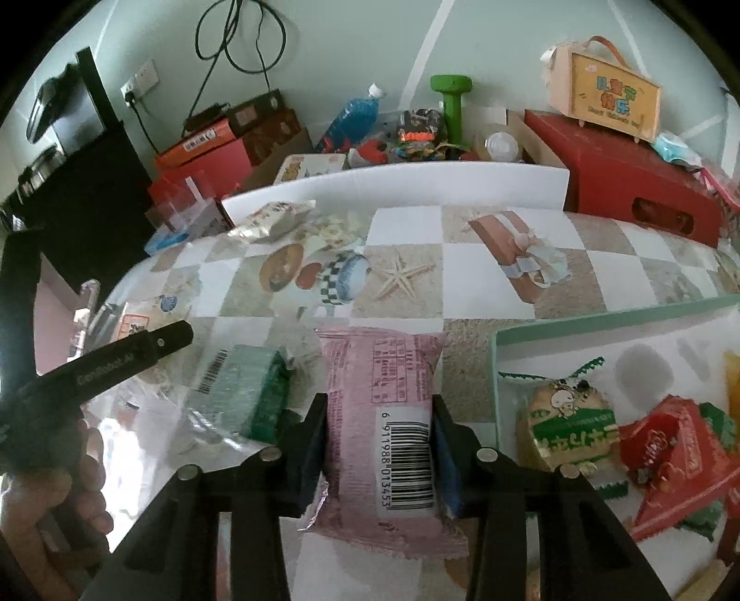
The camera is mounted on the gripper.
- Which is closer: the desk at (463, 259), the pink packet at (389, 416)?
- The pink packet is closer.
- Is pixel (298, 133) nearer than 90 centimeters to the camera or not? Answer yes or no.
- Yes
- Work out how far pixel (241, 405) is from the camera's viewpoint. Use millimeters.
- 140 millimeters from the camera.
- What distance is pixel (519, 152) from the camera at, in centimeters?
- Roughly 26.5 centimeters from the viewpoint.
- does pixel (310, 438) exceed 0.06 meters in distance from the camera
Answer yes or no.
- Yes
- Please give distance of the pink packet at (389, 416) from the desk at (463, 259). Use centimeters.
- About 13.9 centimeters, straight-line.
